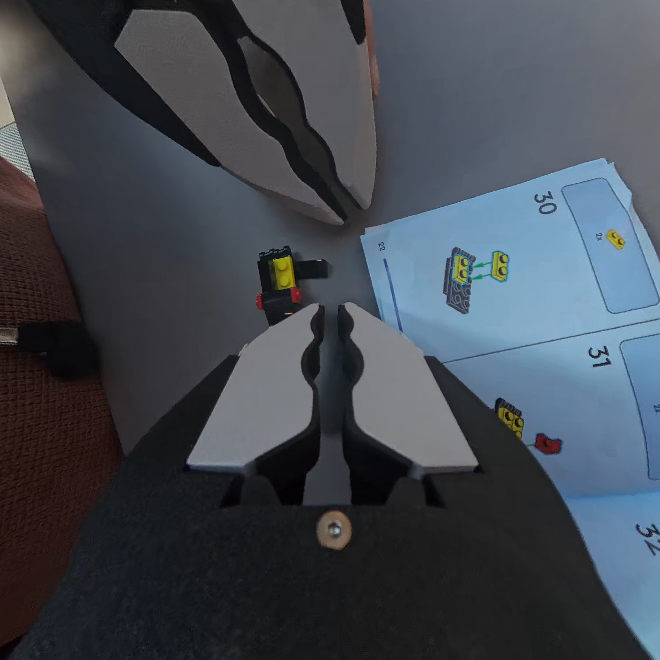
Operator: Is point (534, 180) in excess of 6 centimetres from the lens? (Y/N)
Robot: Y
Operator: Is point (429, 227) in excess of 20 centimetres from the lens? (Y/N)
Robot: N
Operator: Is point (603, 284) in excess of 17 centimetres from the lens? (Y/N)
Robot: N
Operator: Is point (333, 170) in excess of 19 centimetres from the lens? (Y/N)
Robot: N
Operator: Is point (14, 491) in excess of 8 centimetres from the lens? (Y/N)
Robot: Y
Operator: Is point (32, 400) in excess of 8 centimetres from the lens? (Y/N)
Robot: Y
